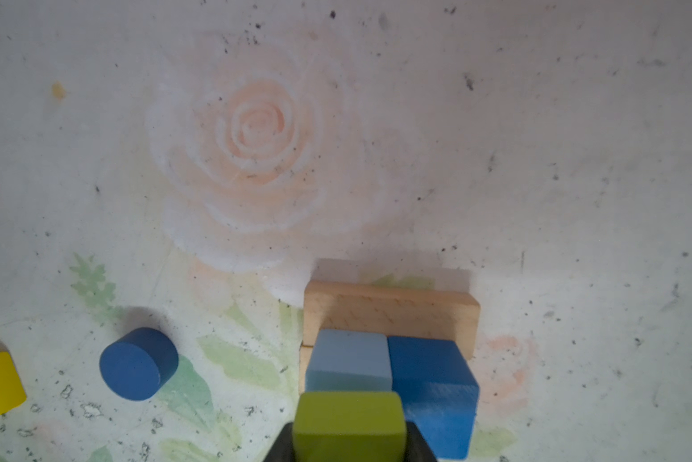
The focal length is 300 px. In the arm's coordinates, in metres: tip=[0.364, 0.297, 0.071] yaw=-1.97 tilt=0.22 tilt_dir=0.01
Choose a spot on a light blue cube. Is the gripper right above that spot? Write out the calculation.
Light blue cube: pixel (349, 362)
Going straight down, the gripper lands at: (344, 441)
Offset right in the image ≈ 0.000 m
Offset up in the image ≈ 0.014 m
Image right, in the arm's axes = (cos(yaw), sin(yaw)) = (cos(-1.97), sin(-1.97)) = (-0.389, -0.921)
Image up, in the arm's axes = (-sin(yaw), cos(yaw)) = (0.921, -0.389)
Move = offset right * image right + offset up * image up = 0.000 * (-0.389, -0.921) + 0.014 * (0.921, -0.389) = (0.013, -0.005) m
Target = tip + move = (0.364, 0.297) + (0.013, -0.005) = (0.377, 0.292) m
Distance to move = sqrt(0.013^2 + (-0.005)^2) = 0.014 m
Lined up (within 0.02 m)? 0.014 < 0.02, so yes
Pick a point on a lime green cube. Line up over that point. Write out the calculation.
Lime green cube: pixel (349, 433)
Going straight down, the gripper lands at: (344, 441)
Offset right in the image ≈ 0.002 m
Offset up in the image ≈ 0.015 m
Image right, in the arm's axes = (cos(yaw), sin(yaw)) = (cos(-1.97), sin(-1.97)) = (-0.389, -0.921)
Image up, in the arm's axes = (-sin(yaw), cos(yaw)) = (0.921, -0.389)
Move = offset right * image right + offset up * image up = 0.002 * (-0.389, -0.921) + 0.015 * (0.921, -0.389) = (0.013, -0.008) m
Target = tip + move = (0.364, 0.297) + (0.013, -0.008) = (0.377, 0.289) m
Distance to move = sqrt(0.013^2 + (-0.008)^2) = 0.015 m
Already lined up (within 0.02 m)? 0.015 < 0.02, so yes
